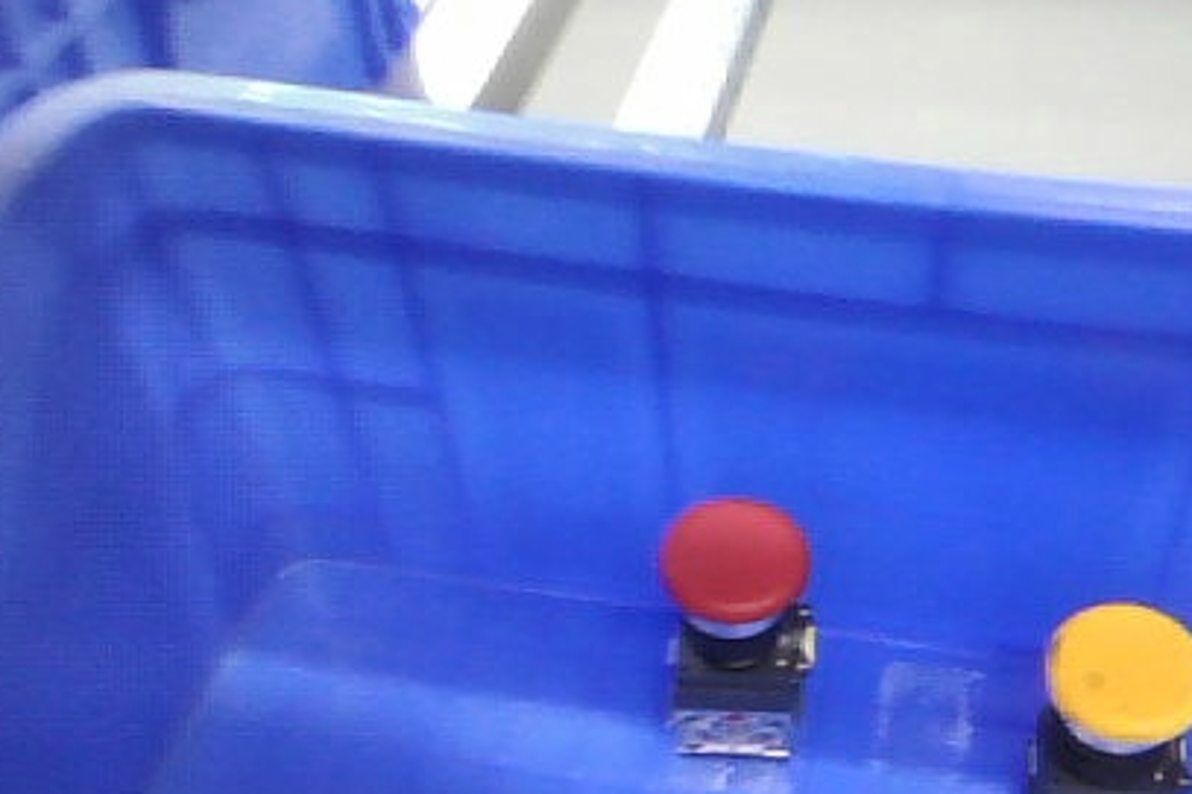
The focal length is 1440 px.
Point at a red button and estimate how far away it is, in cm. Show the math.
Position in the image: (736, 561)
Endpoints: (660, 561), (809, 561)
Size in pixels = 809 - 660 = 149 px
Real size ≈ 3.8 cm
Depth = focal length · real size / size in pixels = 1440 · 3.8 / 149 = 36.7 cm
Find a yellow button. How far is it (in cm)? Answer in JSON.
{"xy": [1129, 672], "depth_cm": 34.2}
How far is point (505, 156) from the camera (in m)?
0.33
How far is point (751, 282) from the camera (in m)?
0.35
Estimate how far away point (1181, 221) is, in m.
0.32
